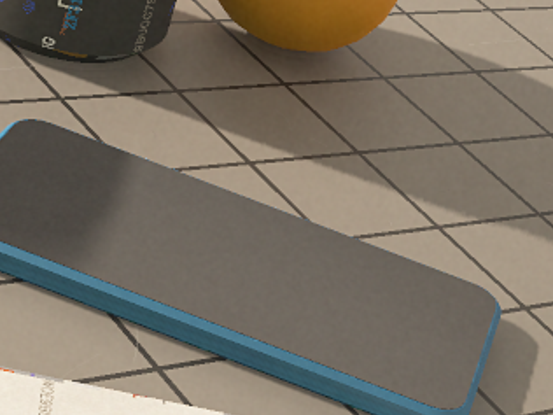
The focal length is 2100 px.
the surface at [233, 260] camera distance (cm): 55
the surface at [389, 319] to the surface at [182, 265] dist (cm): 6
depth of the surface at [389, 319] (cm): 55
